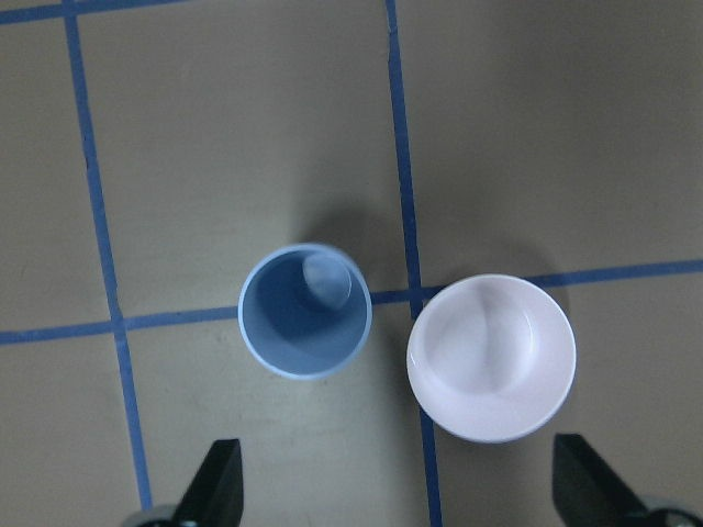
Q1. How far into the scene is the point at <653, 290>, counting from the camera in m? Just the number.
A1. 0.398

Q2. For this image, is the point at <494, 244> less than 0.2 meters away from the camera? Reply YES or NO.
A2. NO.

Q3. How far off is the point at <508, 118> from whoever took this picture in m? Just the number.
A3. 0.382

